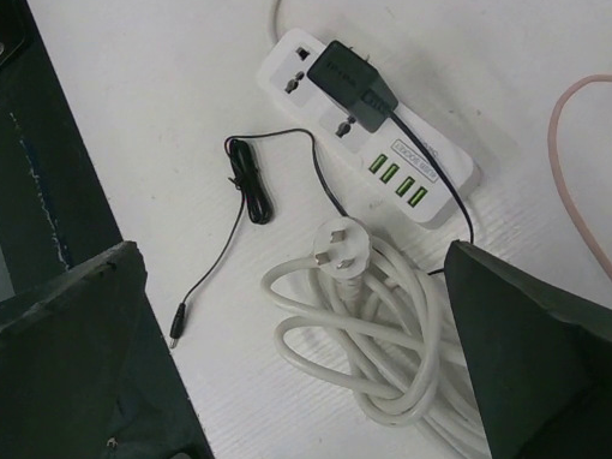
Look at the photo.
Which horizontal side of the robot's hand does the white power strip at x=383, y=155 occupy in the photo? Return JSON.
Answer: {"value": "right"}
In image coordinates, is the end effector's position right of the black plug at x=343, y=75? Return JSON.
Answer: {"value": false}
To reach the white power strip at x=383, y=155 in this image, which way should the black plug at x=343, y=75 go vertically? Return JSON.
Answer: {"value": "down"}
